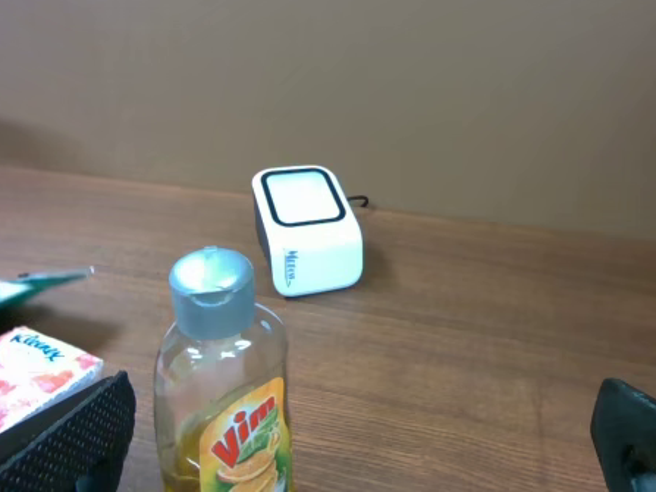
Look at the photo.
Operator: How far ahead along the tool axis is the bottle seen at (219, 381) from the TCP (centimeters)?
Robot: Roughly 7.3 centimeters
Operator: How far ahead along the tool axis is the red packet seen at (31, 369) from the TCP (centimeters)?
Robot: Roughly 8.5 centimeters
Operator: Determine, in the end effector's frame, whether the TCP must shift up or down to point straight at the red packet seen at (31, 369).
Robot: Down
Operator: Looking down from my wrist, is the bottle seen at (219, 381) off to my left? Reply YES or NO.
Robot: YES
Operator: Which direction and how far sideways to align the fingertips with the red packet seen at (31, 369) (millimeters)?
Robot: 143 millimeters to the left
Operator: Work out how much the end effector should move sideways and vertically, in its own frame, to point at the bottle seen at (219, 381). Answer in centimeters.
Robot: 5.7 centimeters to the left, then 6.2 centimeters down
